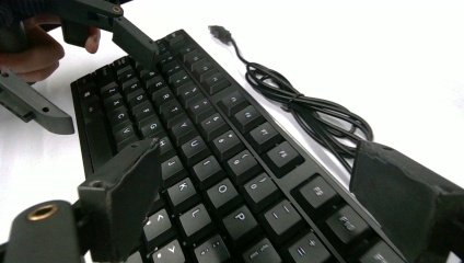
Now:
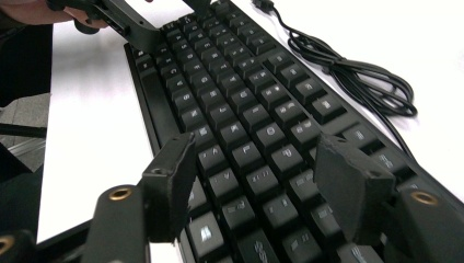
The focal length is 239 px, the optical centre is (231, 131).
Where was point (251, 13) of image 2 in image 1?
[207, 45]
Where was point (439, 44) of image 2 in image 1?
[394, 75]
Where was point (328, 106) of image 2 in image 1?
[285, 156]
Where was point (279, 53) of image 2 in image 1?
[234, 92]
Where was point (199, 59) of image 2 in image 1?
[150, 100]
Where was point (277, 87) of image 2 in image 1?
[230, 134]
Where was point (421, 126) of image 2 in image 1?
hidden
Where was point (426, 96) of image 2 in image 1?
[386, 134]
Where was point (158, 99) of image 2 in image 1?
[102, 153]
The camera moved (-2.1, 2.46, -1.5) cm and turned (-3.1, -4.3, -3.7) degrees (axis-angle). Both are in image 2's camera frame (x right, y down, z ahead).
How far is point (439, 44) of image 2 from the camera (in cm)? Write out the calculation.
Same point in image 1: (394, 75)
Lens distortion: small
Without the rotation = (394, 75) rotated by (3.1, 4.3, 3.7) degrees = (428, 70)
Parallax in y = 70 - 44 = 26 px
Pixels from centre = 70 - 131 = -61 px
Depth = (focal length * move down - pixels from centre * move ahead) / parallax = (239 * 2.46 - (-61) * (-1.5)) / 26 = (587.94 - 91.5) / 26 = 496.44 / 26 = 19.1 cm
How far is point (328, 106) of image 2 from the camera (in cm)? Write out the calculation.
Same point in image 1: (285, 156)
Lens distortion: small
Without the rotation = (285, 156) rotated by (3.1, 4.3, 3.7) degrees = (303, 147)
Parallax in y = 147 - 106 = 41 px
Pixels from centre = 147 - 131 = 16 px
Depth = (focal length * move down - pixels from centre * move ahead) / parallax = (239 * 2.46 - 16 * (-1.5)) / 41 = (587.94 - (-24)) / 41 = 611.94 / 41 = 14.9 cm
